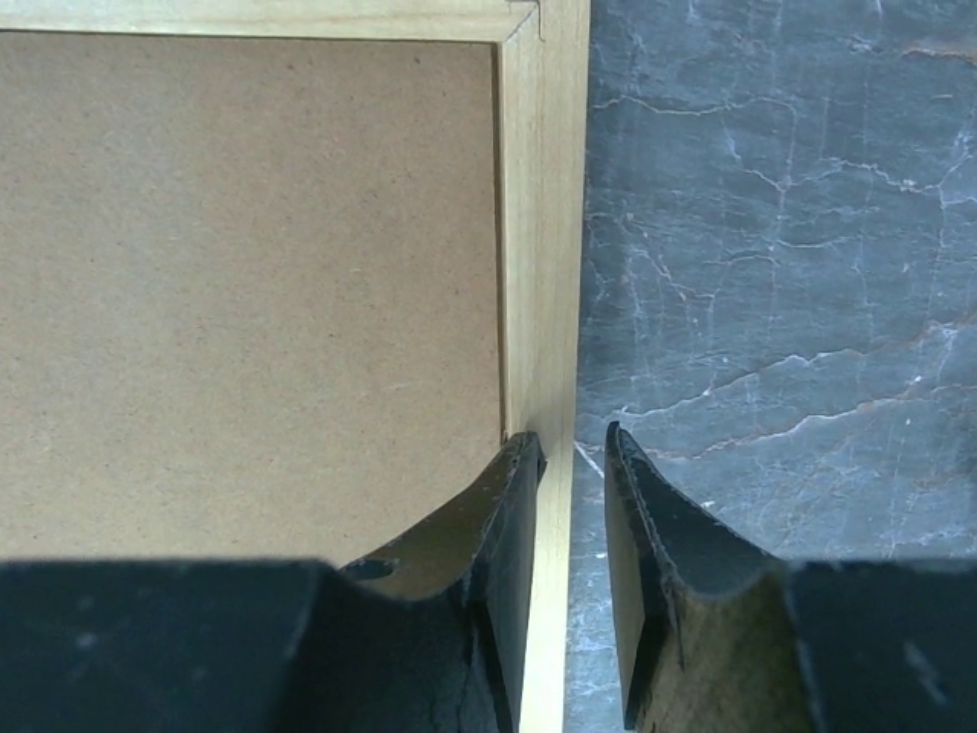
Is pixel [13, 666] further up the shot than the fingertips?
No.
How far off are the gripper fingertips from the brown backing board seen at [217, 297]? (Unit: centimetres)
My estimate: 8.0 cm.
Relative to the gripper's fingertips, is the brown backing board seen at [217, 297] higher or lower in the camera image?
In the camera image, the brown backing board seen at [217, 297] appears higher than the gripper's fingertips.
